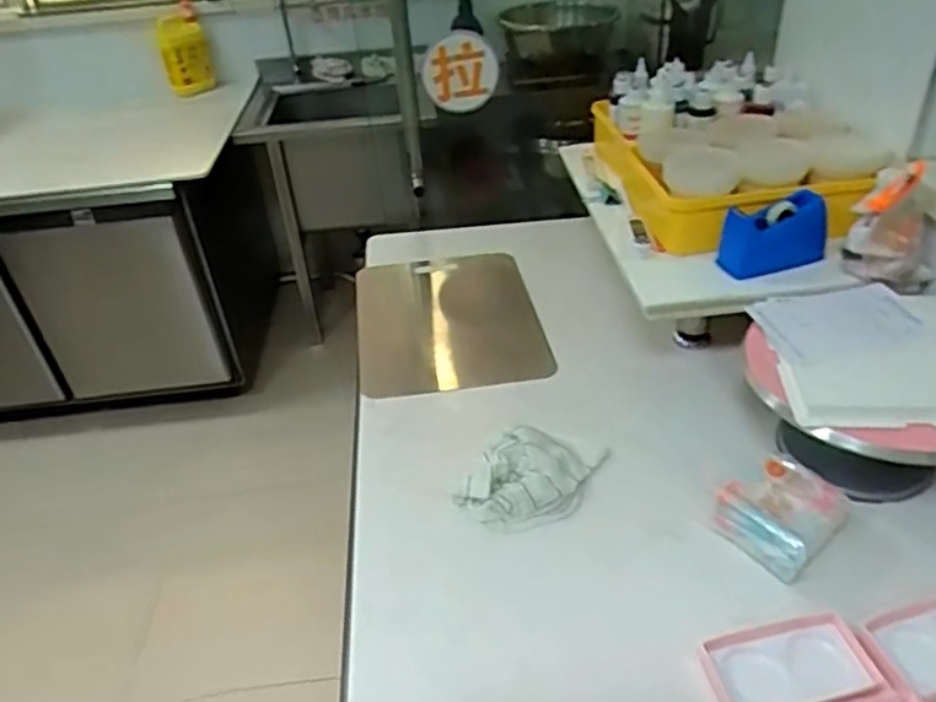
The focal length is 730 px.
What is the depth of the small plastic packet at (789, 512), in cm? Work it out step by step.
Opposite edges: (728, 481), (820, 551)
True size ≈ 12.8 cm
Apparent size = √((820 - 728)² + (551 - 481)²) = 116 px
Depth = focal length × true size / apparent size = 730 × 12.8 / 116 = 80.6 cm
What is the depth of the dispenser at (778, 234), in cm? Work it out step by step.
Opposite edges: (717, 250), (827, 222)
True size ≈ 15.4 cm
Apparent size = √((827 - 717)² + (250 - 222)²) = 114 px
Depth = focal length × true size / apparent size = 730 × 15.4 / 114 = 98.6 cm
